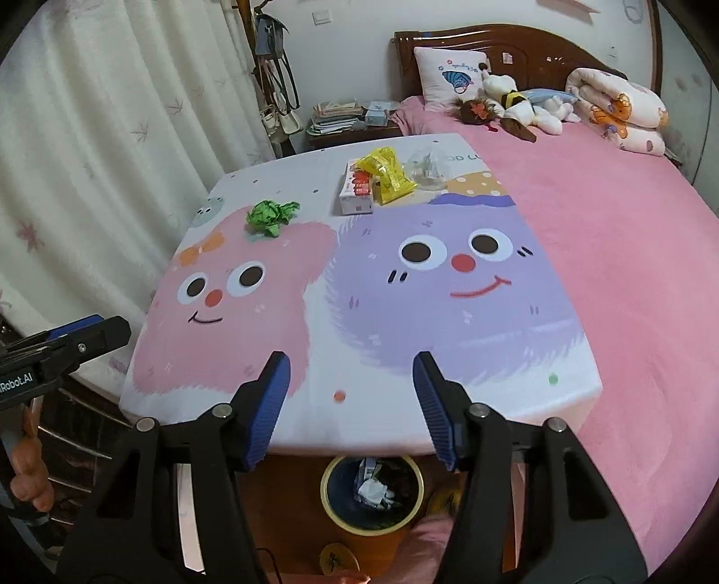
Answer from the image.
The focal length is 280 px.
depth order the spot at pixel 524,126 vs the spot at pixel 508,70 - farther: spot at pixel 508,70
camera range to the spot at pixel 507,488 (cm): 4.5
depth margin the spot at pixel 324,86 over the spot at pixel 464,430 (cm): 120.8
